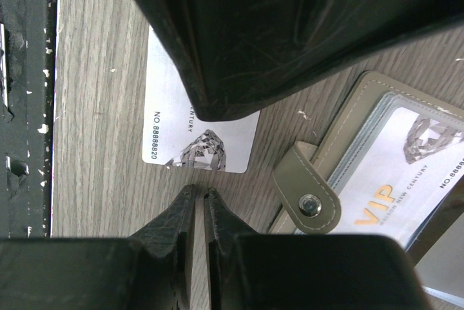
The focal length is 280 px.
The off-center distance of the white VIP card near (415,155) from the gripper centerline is 10.5 cm right.
